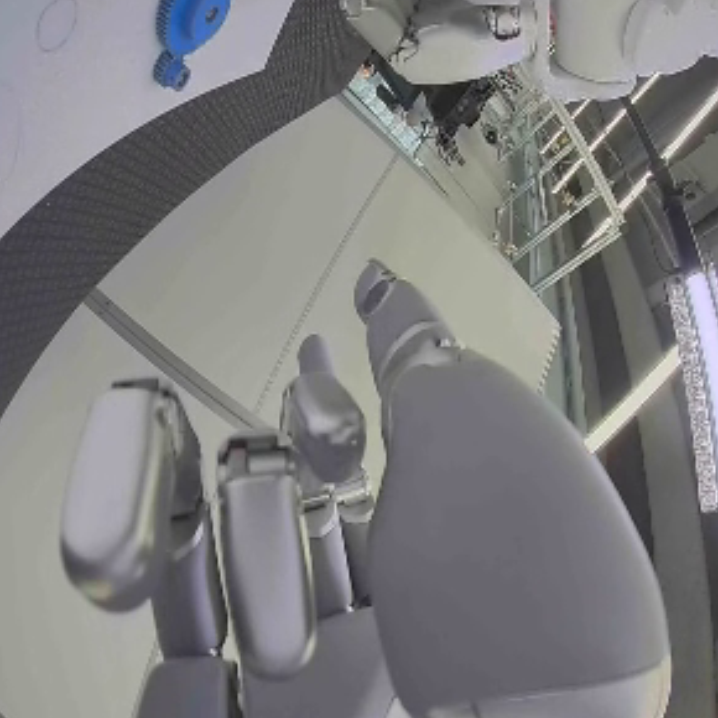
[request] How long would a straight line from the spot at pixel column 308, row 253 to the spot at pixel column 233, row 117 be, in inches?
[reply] ~34.7 in
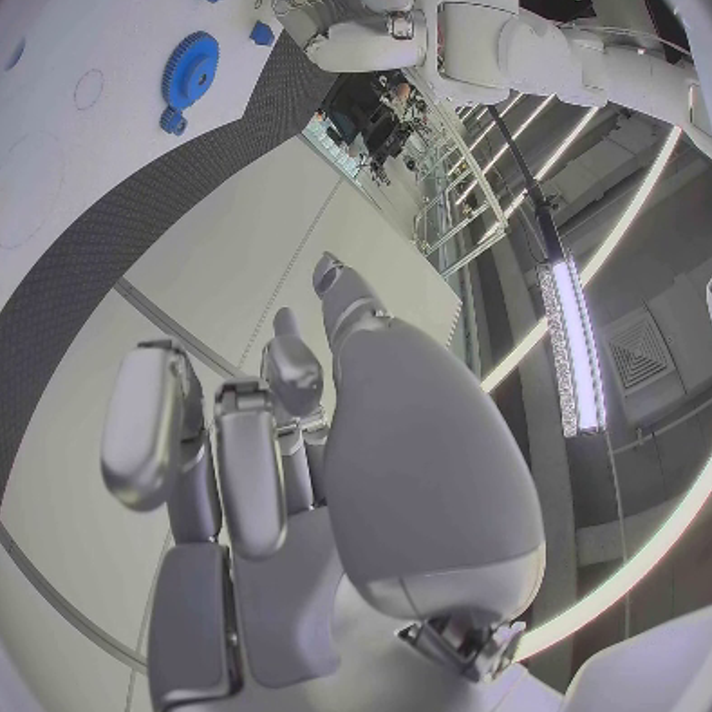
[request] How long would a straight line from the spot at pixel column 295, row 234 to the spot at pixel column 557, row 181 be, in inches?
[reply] ~170.2 in
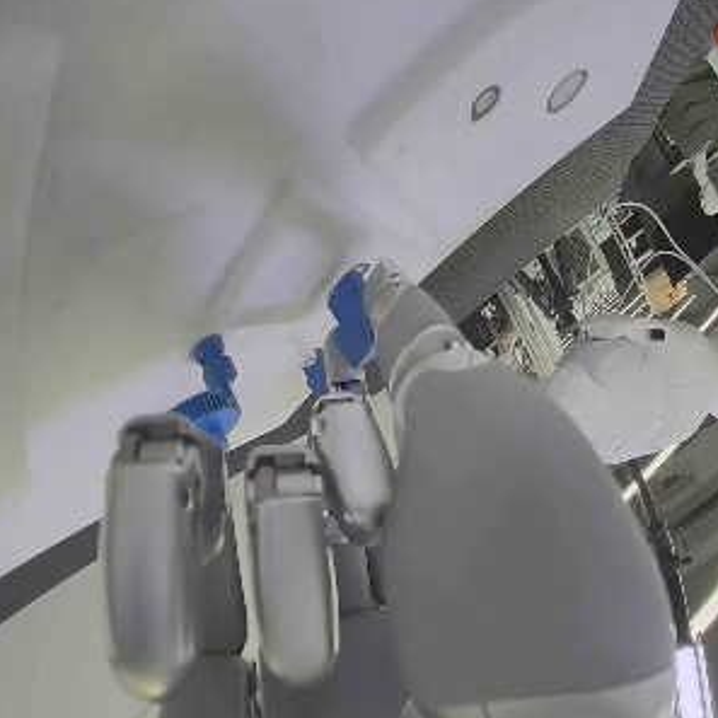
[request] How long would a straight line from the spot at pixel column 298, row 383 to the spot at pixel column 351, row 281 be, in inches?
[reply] ~5.5 in
